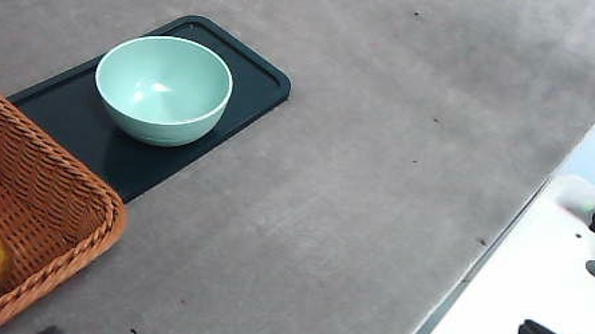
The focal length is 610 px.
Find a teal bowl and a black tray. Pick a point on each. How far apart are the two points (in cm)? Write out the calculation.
Teal bowl: pixel (166, 86), depth ≈ 60.7 cm
Black tray: pixel (64, 105), depth ≈ 58.4 cm
Difference in the image plane ≈ 9.5 cm
Depth difference = 60.7 - 58.4 = 2.3 cm
Distance = √(difference in the image plane² + depth difference²) = √(9.5² + 2.3²) = 9.8 cm
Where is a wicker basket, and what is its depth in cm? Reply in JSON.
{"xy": [56, 213], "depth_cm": 48.0}
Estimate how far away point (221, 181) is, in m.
0.559
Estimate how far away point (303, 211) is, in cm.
55.2
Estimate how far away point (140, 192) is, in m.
0.535
